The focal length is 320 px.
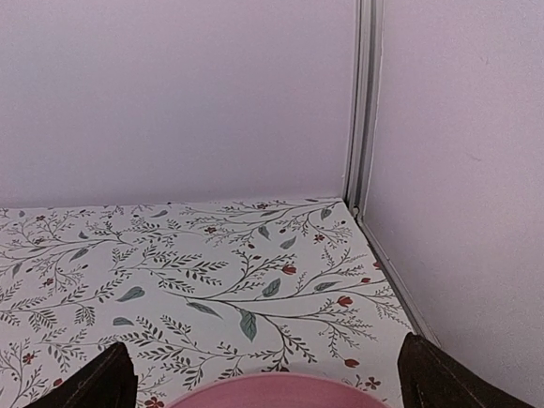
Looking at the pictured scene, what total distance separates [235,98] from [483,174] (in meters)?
0.337

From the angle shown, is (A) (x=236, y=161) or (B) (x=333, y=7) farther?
(A) (x=236, y=161)

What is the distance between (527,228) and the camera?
7.32 inches

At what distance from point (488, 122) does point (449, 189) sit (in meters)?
0.086

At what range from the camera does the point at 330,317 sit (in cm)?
28.9

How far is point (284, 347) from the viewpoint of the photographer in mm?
259

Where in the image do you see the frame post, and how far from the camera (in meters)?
(365, 98), 0.443 meters

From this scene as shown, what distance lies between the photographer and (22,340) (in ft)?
0.757

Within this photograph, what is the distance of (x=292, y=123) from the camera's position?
1.540 ft

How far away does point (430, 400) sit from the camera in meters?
0.077

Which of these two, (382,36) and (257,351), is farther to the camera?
(382,36)

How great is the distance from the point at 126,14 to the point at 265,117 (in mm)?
258

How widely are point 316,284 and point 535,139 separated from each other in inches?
9.83

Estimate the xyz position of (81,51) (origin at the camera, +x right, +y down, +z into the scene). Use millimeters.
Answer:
(-278, -223, 373)

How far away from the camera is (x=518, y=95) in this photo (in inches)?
7.23

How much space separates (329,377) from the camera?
0.231m

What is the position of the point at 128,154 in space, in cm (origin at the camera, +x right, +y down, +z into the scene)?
(-22.3, -7.7, 45.8)

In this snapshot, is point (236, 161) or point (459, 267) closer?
point (459, 267)
